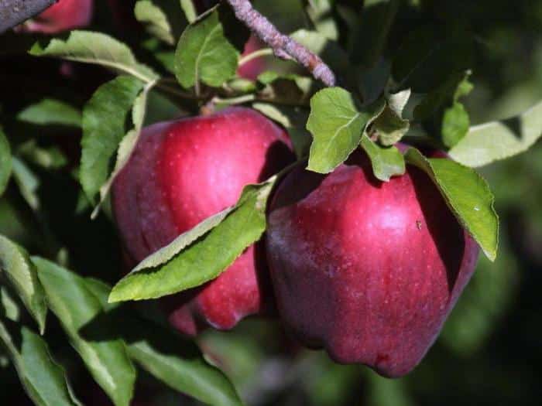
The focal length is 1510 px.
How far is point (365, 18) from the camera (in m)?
0.63
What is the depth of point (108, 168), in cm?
58.2
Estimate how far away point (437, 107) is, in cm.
58.8
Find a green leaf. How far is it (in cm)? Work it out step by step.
Pixel: (199, 250)
Edge pixels: (109, 300), (276, 178)
Size in pixels = √((276 − 109)² + (300 − 178)²) = 207 px
True size ≈ 7.5 cm
Depth = focal length × true size ÷ size in pixels = 1510 × 7.5 ÷ 207 = 54.7 cm
